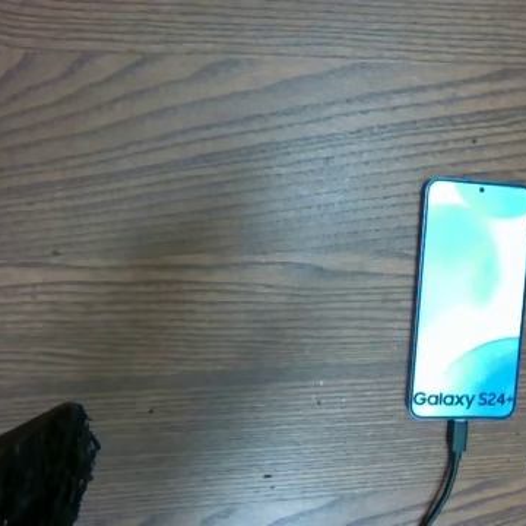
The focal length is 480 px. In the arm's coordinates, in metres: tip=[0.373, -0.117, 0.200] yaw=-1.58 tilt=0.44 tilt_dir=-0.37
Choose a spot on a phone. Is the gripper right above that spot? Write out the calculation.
Phone: pixel (477, 221)
Spot straight below the gripper: (268, 301)
Offset right in the picture ≈ 0.134 m
Offset up in the picture ≈ 0.051 m
Picture right, in the arm's axes = (cos(yaw), sin(yaw)) = (cos(-1.58), sin(-1.58)) = (-0.009, -1.000)
Picture up, in the arm's axes = (-sin(yaw), cos(yaw)) = (1.000, -0.009)
Move = offset right × picture right + offset up × picture up = 0.134 × (-0.009, -1.000) + 0.051 × (1.000, -0.009) = (0.050, -0.134) m
Goal = tip + move = (0.373, -0.117) + (0.050, -0.134) = (0.423, -0.251) m
Distance to move = √(0.050² + (-0.134)²) = 0.143 m
Lined up (within 0.02 m)? 0.143 ≥ 0.02, so no
